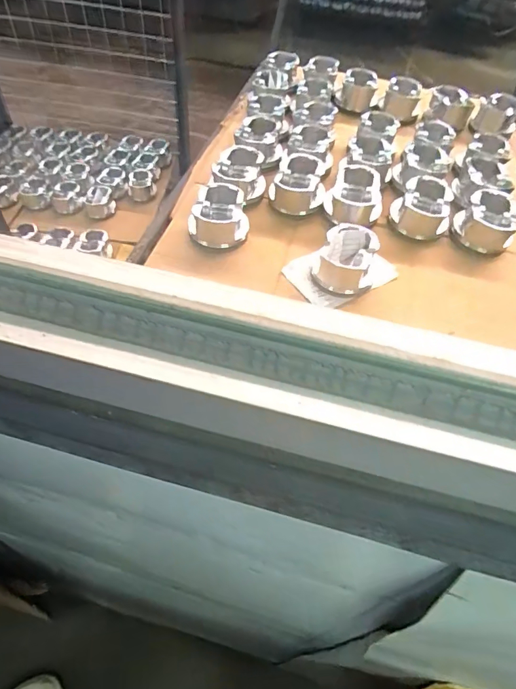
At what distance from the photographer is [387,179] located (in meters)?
0.761

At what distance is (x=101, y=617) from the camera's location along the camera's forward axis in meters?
0.942

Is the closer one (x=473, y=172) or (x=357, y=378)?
(x=357, y=378)

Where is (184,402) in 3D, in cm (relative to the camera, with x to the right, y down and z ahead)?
(-2.4, 1.9, 13.9)

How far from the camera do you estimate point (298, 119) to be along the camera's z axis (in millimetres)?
827

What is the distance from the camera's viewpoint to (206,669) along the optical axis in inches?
35.67

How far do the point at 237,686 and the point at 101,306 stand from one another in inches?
40.81

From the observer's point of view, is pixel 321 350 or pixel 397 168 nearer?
pixel 321 350

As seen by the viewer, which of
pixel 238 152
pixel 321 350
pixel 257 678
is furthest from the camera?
pixel 257 678

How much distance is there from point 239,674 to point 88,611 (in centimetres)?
36.1

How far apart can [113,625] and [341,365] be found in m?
1.075

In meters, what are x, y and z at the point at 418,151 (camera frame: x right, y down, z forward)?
(0.282, -0.340, 0.771)

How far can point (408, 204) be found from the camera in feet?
2.229

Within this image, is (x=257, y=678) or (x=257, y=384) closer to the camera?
(x=257, y=384)

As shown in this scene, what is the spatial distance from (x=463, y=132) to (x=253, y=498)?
103.4cm

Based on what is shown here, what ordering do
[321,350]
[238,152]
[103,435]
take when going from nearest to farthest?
[321,350], [103,435], [238,152]

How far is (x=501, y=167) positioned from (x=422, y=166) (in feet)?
0.457

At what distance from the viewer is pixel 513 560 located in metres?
0.164

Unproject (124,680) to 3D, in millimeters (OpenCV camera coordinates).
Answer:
(-286, 715, 892)

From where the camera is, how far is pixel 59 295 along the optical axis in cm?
14.2

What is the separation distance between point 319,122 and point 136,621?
1112 millimetres

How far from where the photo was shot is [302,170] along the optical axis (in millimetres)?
724

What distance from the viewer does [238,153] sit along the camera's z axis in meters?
0.728
